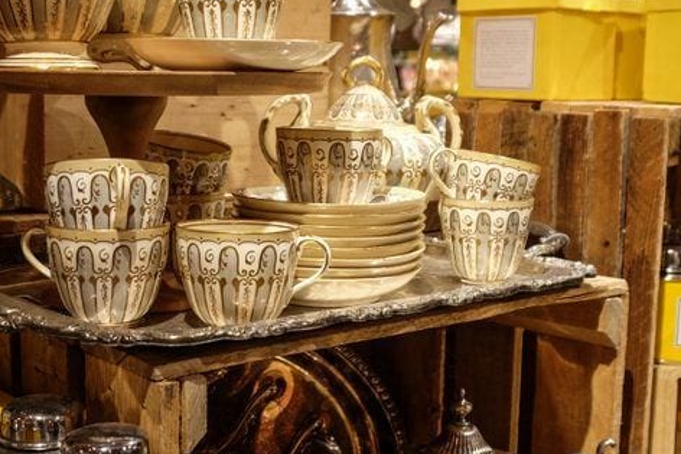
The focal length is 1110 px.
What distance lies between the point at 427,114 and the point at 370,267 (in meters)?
0.44

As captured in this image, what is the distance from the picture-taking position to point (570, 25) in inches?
56.7

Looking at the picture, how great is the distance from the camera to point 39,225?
1196 millimetres

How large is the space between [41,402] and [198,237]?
7.7 inches

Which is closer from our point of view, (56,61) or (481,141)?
(56,61)

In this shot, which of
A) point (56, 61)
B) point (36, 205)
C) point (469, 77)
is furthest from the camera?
point (469, 77)

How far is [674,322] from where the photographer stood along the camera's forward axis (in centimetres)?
136

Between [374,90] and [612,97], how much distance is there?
434 mm

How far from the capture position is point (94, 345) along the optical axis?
0.89m

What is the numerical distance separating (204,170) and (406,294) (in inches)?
9.2

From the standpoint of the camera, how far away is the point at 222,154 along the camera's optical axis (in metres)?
1.10

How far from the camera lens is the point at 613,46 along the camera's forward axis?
1.50 metres

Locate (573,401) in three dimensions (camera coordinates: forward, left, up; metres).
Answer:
(1.34, -0.28, -0.21)

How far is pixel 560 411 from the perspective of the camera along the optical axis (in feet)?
4.46

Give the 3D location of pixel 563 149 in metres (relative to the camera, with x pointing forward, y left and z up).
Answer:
(1.40, -0.28, 0.10)

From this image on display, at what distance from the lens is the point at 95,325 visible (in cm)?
88

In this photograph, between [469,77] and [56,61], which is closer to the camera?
[56,61]

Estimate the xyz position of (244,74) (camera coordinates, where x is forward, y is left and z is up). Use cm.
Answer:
(88, 8, 12)

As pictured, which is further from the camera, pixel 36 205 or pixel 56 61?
pixel 36 205

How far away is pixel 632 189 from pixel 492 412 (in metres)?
0.33

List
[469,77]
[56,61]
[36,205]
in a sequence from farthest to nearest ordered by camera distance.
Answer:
1. [469,77]
2. [36,205]
3. [56,61]

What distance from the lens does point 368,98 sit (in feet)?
4.00

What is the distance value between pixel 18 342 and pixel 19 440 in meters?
0.28
